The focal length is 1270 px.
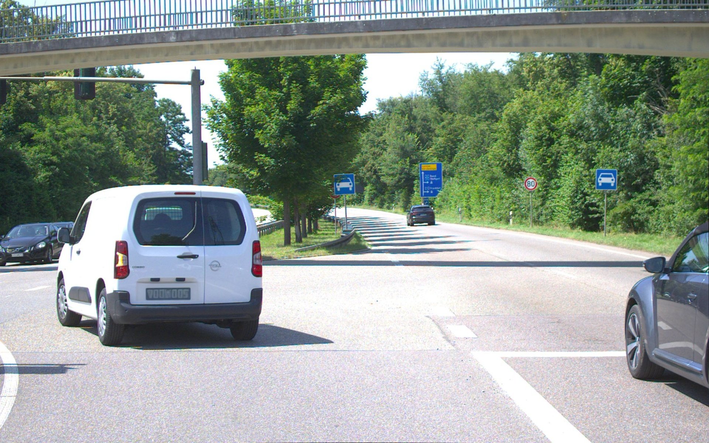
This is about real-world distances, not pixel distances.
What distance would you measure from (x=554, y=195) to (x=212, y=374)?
60629 millimetres

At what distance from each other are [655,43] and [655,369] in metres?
21.7

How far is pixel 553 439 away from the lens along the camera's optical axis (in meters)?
8.47

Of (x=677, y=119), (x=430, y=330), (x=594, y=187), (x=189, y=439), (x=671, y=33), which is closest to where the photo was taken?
(x=189, y=439)

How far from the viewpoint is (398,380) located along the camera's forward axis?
1136 centimetres

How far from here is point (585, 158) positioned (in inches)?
2249

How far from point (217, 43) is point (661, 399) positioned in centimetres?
2590

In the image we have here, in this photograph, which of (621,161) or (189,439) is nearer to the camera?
(189,439)

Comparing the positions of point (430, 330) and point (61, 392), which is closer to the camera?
point (61, 392)

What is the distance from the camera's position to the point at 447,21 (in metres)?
31.8

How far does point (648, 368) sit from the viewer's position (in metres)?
11.1

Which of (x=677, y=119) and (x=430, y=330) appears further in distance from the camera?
(x=677, y=119)

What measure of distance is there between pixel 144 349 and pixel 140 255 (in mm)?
1150

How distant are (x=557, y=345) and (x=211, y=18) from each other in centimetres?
2451

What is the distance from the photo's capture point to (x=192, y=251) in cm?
1359

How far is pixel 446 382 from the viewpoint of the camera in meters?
11.3

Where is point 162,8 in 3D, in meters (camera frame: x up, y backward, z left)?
(5.63, -34.40, 5.15)

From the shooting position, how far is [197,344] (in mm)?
14301

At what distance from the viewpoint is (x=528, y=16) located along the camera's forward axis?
1230 inches

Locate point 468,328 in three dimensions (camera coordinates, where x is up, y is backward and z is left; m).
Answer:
(-1.44, -16.50, -1.52)

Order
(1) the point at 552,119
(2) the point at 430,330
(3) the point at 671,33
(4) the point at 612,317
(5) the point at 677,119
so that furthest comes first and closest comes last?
1. (1) the point at 552,119
2. (5) the point at 677,119
3. (3) the point at 671,33
4. (4) the point at 612,317
5. (2) the point at 430,330

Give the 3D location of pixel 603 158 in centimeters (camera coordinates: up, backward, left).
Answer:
(267, -5814, -1154)

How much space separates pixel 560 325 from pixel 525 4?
18.8 metres
